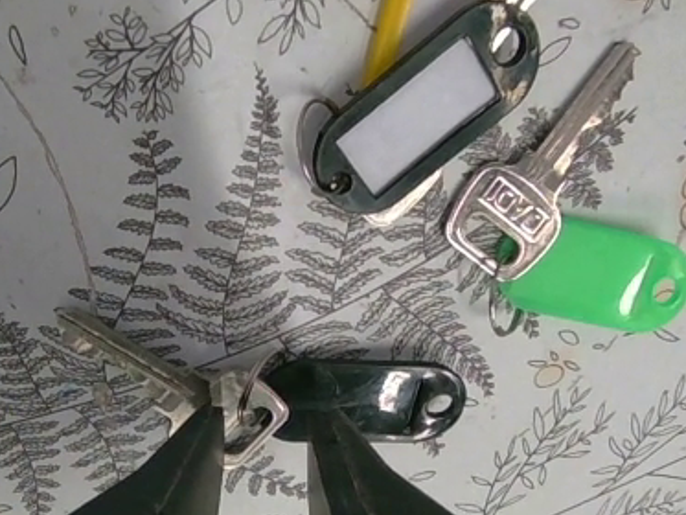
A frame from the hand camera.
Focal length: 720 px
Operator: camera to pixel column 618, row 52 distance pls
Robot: 15.4cm
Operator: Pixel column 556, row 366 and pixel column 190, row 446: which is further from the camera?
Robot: Pixel column 556, row 366
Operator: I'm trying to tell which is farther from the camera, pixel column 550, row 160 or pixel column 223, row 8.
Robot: Pixel column 550, row 160
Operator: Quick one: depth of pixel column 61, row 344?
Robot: 13.5cm
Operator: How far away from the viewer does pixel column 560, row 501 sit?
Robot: 20.0cm
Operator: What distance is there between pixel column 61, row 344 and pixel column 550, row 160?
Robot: 10.7cm
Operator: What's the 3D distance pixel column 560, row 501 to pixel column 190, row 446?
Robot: 13.0cm
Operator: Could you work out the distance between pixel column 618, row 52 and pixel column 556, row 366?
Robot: 7.4cm
